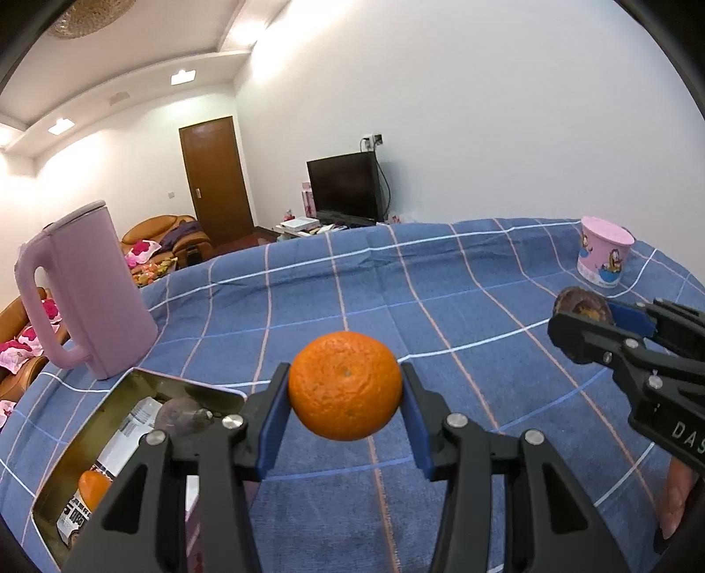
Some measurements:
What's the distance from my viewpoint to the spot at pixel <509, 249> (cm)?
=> 34.0 centimetres
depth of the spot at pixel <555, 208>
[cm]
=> 79.1 centimetres
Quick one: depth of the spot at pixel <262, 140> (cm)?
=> 286.6 centimetres
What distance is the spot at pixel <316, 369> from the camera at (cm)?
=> 9.7 centimetres
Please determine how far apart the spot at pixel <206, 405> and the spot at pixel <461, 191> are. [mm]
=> 1363 millimetres
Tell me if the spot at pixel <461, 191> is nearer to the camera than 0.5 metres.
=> nope
